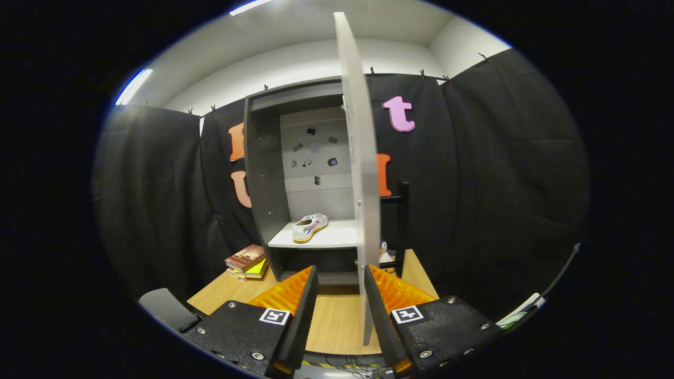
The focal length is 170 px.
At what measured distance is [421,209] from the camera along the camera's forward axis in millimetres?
973

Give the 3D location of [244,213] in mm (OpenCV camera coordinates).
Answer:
(-692, 142, 1076)

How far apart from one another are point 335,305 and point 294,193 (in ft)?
1.982

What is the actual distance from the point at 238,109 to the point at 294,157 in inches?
30.44

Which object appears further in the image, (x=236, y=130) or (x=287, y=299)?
(x=236, y=130)

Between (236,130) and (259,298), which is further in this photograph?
(236,130)

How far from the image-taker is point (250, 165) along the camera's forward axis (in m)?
0.510

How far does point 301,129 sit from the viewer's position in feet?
2.444

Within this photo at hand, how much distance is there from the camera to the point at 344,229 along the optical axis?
2.229 ft

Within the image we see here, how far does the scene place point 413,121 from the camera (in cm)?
88.1

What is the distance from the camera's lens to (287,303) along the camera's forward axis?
8.4 cm

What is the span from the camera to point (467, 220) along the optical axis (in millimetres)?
874

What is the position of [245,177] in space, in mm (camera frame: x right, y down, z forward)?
(-643, -147, 1014)

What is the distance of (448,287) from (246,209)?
65.20 inches

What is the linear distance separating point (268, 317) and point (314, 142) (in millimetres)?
785

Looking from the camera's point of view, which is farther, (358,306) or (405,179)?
(405,179)

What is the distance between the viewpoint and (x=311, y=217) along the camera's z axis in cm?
69.3

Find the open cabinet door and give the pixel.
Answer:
(360, 173)
